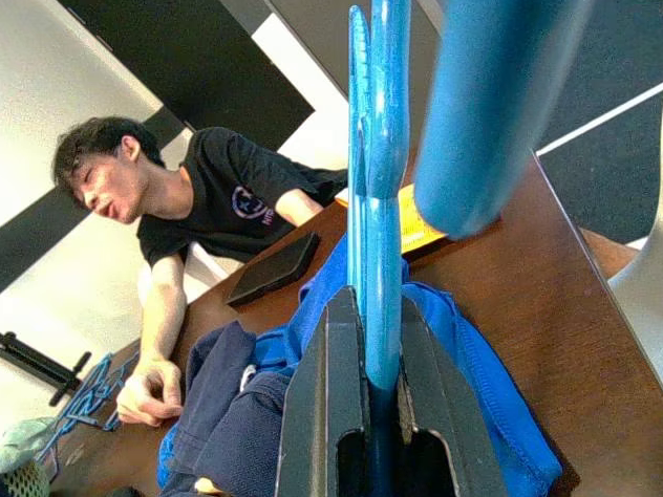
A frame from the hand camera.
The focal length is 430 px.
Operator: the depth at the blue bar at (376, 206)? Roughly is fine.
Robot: That's 71 mm.
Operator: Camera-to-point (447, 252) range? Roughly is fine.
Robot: It's about 345 mm away.
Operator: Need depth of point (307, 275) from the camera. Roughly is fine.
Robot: Maybe 527 mm.
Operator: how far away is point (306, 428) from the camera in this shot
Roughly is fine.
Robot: Roughly 66 mm from the viewpoint.
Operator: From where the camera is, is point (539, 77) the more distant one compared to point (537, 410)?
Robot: Nope
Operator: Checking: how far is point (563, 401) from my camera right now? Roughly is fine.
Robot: It's roughly 200 mm from the lens.
